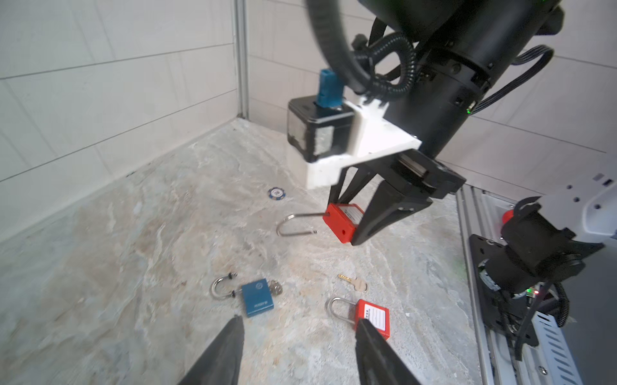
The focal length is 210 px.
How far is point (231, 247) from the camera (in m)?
0.389
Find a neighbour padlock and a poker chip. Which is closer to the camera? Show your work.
Neighbour padlock: at (371, 312), depth ≈ 31.7 cm
Poker chip: at (277, 193), depth ≈ 50.4 cm
Compare the depths: 31.7 < 50.4
Closer to the camera: neighbour padlock
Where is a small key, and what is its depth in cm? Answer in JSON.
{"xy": [361, 285], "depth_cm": 36.7}
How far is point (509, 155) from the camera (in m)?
0.548
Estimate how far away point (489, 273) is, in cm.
38.3
